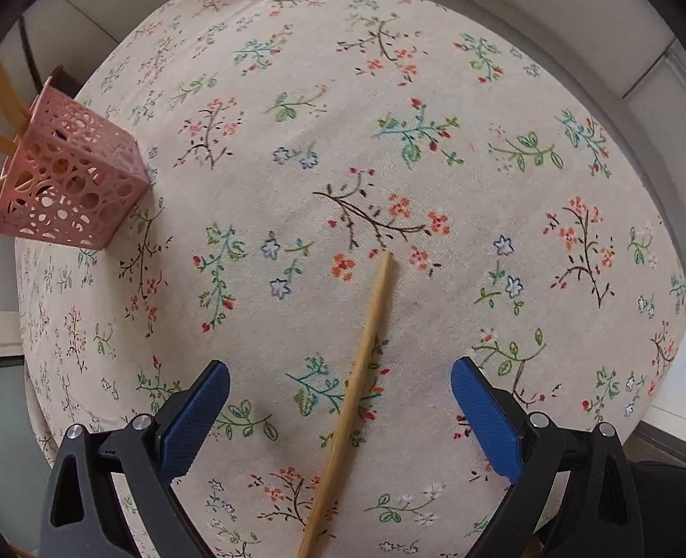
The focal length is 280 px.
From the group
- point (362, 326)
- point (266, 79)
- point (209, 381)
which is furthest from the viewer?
point (266, 79)

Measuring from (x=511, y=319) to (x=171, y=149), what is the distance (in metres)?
0.22

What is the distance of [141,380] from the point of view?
5.27 inches

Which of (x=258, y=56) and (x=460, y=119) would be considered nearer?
(x=460, y=119)

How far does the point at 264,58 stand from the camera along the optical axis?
139mm

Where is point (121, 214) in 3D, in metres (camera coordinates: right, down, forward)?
(-0.150, -0.045, 0.142)

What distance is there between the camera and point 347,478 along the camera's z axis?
0.364ft

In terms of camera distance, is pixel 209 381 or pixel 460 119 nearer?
pixel 209 381

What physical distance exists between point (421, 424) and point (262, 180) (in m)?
0.14

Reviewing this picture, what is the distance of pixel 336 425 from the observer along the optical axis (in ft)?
0.37

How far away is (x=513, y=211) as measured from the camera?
0.11 metres

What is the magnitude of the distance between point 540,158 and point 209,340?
0.639 ft

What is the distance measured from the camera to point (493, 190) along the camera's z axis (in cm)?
11.1

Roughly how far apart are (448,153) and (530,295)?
7.5 cm

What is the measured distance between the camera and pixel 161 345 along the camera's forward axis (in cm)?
13.2

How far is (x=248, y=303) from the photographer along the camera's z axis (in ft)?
0.41

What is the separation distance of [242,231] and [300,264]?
0.115 feet

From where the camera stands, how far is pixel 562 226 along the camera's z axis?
0.341 ft

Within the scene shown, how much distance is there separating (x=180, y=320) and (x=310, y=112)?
0.13 m

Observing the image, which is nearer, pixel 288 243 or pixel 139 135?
pixel 288 243

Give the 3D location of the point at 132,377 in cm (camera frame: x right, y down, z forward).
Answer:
(-13.7, 6.3, 13.5)

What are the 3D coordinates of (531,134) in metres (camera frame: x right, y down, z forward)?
(0.101, -0.078, 0.109)

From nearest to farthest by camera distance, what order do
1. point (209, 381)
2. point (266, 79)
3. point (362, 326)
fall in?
1. point (209, 381)
2. point (362, 326)
3. point (266, 79)
